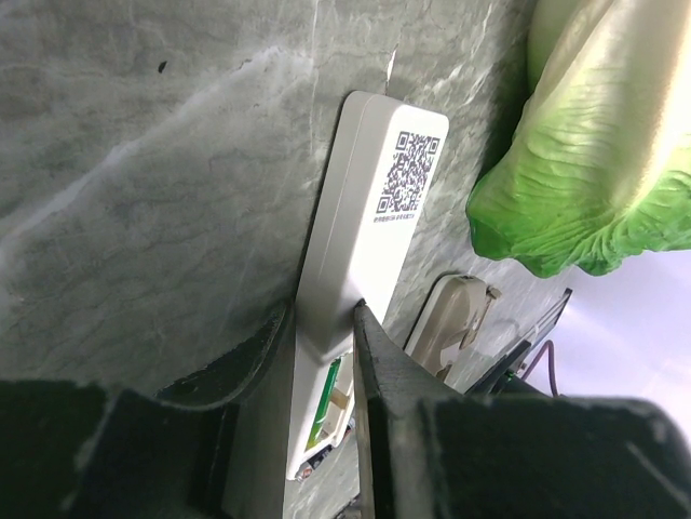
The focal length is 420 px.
Report the point-to-point distance between the surface at column 220, row 401 and the surface at column 358, row 497. Measure in m. Answer in a sentence.

A string stretched from the surface at column 220, row 401 to the surface at column 358, row 497 would measure 0.324 meters.

How much distance lies between the surface at column 97, row 222 and the surface at column 381, row 31, point to point (m)? Answer in a sentence.

The estimated distance from the surface at column 381, row 31 to the surface at column 97, row 222 is 0.094 meters.

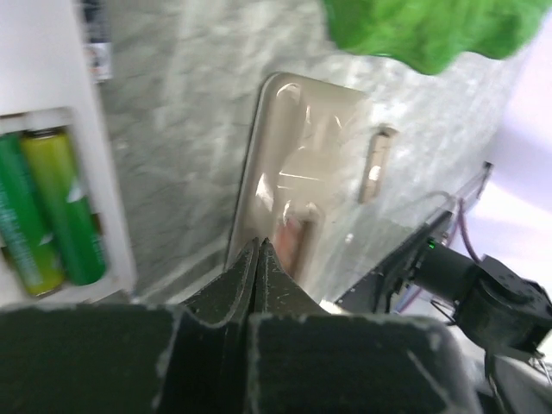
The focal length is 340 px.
Report the point-to-point distance between the surface at column 67, row 182 and the surface at column 58, row 339. Measure in m. Answer in a sentence.

A string stretched from the surface at column 67, row 182 to the surface at column 58, row 339 would measure 0.062 meters.

How much distance lies between the surface at column 193, row 203 and the surface at column 66, row 33, point to point (m)? Answer in a sentence.

The estimated distance from the surface at column 66, row 33 to the surface at column 193, row 203 is 0.080 meters.

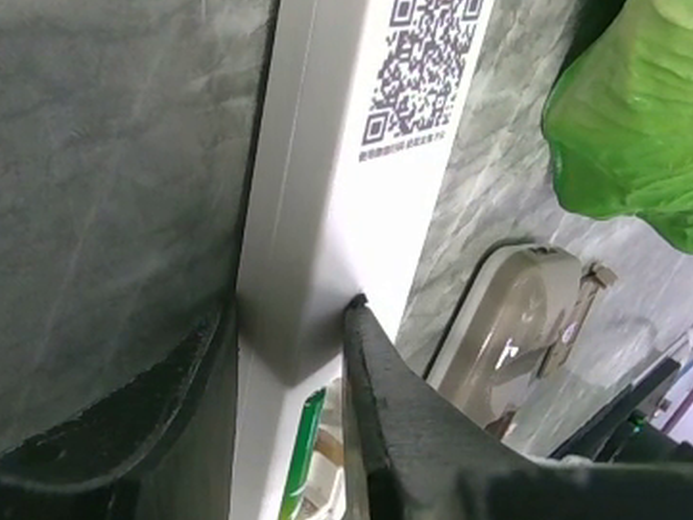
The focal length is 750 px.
Report the point-to-point distance between the surface at column 565, row 434 and the surface at column 237, row 323. Measure in m. Answer in a sentence.

A string stretched from the surface at column 565, row 434 to the surface at column 237, row 323 would measure 0.365 meters.

How much distance lies between the surface at column 582, row 405 and the surface at column 444, row 0, point to point (m)? Answer in a sentence.

The estimated distance from the surface at column 444, row 0 to the surface at column 582, row 405 is 0.380 meters.

